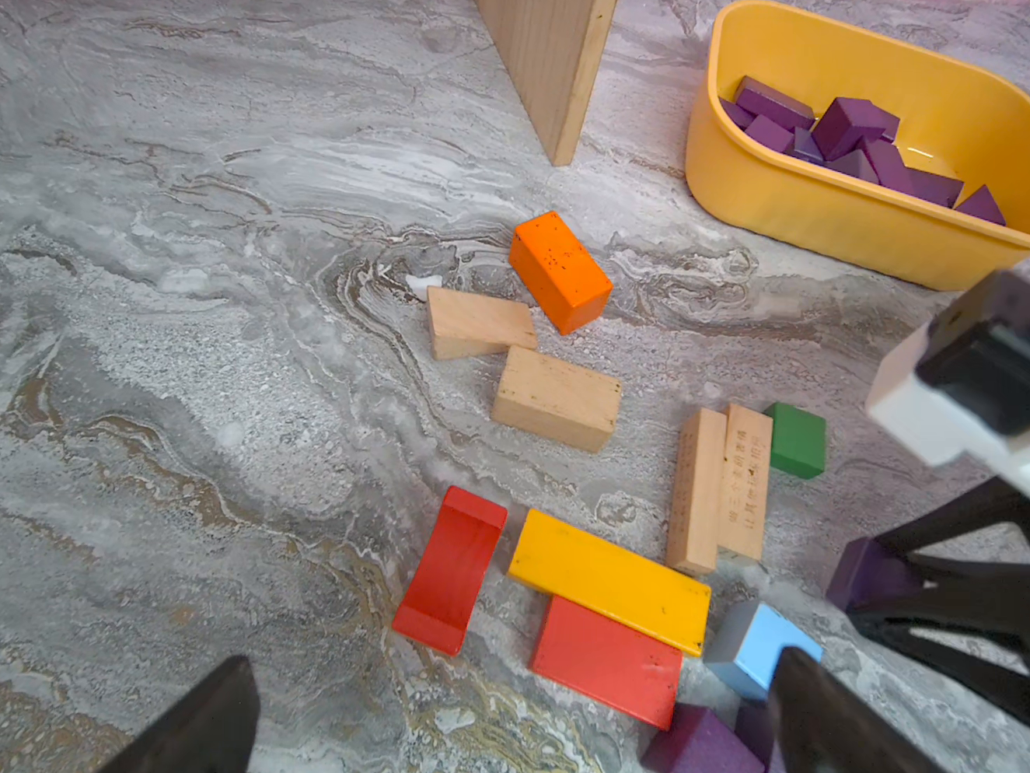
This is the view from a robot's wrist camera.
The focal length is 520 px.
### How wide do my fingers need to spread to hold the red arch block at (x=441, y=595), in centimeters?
around 2.8cm

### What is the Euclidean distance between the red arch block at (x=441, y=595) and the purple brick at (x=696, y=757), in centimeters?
around 11.3cm

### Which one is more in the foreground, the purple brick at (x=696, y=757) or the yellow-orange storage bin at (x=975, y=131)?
the purple brick

